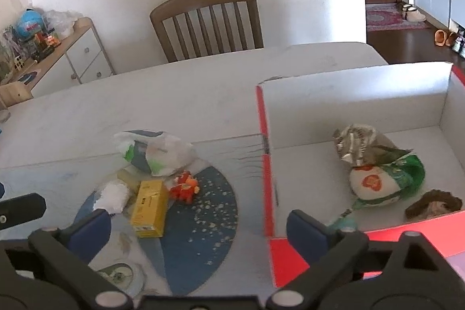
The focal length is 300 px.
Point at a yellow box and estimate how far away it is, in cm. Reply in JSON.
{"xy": [150, 208], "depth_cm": 35.6}
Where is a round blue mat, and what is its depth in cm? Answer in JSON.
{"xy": [207, 223], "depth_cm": 35.5}
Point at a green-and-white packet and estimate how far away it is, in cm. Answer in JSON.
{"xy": [152, 151], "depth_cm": 41.1}
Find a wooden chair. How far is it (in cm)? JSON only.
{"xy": [207, 23], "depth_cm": 123.8}
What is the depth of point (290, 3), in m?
1.185
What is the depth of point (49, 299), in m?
0.051
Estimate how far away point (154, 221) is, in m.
0.343
